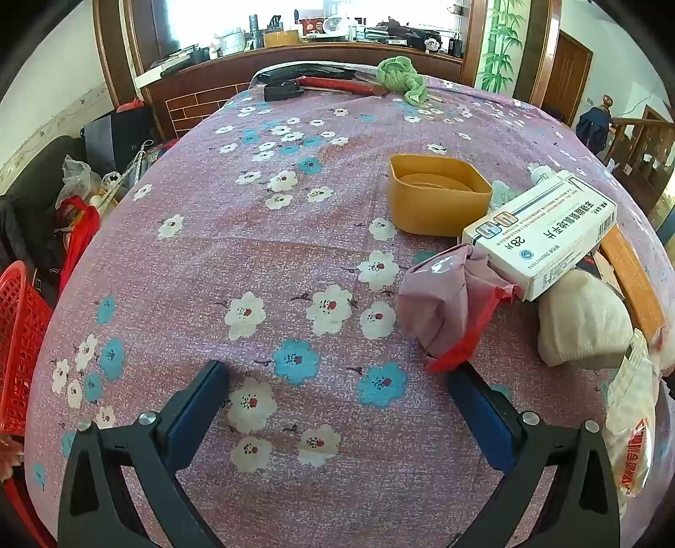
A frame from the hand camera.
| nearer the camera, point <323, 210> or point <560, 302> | point <560, 302> |
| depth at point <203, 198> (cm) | 18.5 |
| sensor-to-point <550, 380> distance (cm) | 10.4 |
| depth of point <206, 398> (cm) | 8.6 |
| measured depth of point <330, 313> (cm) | 13.0 |
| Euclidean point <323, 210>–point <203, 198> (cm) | 10.5 |
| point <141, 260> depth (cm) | 15.0 |
